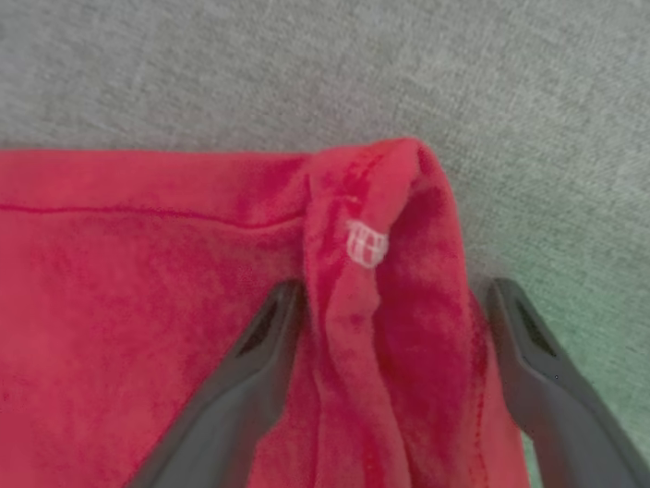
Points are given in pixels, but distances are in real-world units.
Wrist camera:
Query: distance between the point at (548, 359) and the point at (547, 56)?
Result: 2.5 inches
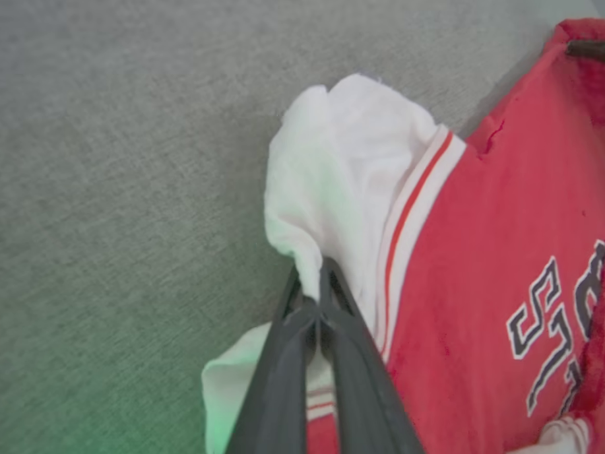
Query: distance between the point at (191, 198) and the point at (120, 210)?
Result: 1.0 inches
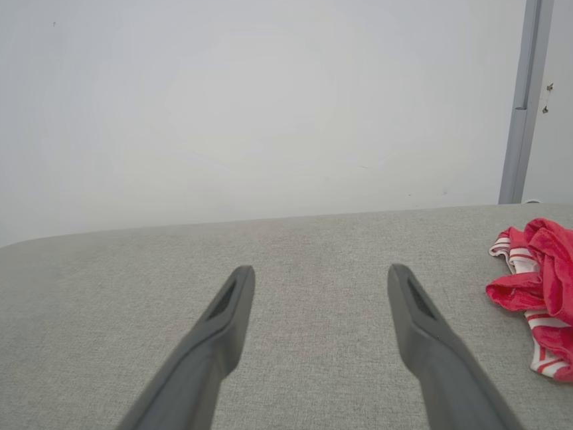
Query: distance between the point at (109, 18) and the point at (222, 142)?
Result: 10.6 inches
